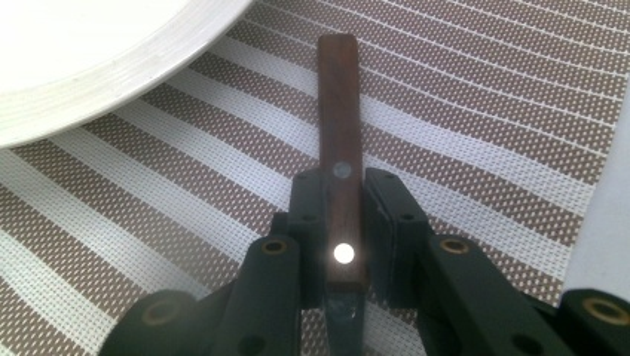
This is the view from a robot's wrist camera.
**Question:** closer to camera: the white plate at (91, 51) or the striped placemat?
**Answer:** the striped placemat

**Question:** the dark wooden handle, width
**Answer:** 0.012 meters

